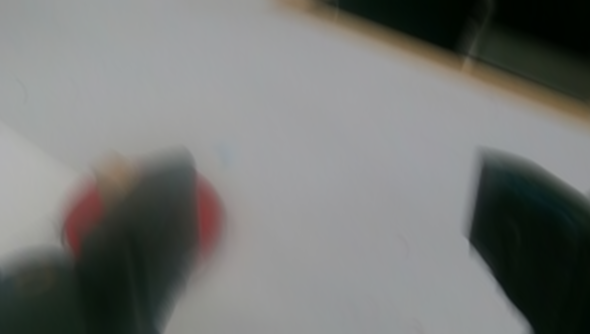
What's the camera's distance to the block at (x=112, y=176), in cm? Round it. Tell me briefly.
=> 20 cm from the camera.
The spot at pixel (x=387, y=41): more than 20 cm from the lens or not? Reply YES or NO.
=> YES
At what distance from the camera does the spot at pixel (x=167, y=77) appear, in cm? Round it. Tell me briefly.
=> Maybe 35 cm.
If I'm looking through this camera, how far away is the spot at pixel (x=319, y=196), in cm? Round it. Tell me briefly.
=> Depth: 27 cm.
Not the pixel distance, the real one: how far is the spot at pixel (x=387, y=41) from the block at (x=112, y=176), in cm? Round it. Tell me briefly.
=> Around 42 cm.
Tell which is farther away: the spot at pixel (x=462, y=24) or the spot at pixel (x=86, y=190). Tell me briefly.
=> Looks like the spot at pixel (x=462, y=24).
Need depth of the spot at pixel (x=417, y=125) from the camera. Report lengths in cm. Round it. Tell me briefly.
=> Approximately 35 cm.
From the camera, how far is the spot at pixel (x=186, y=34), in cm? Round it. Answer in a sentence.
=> It's roughly 42 cm from the lens.
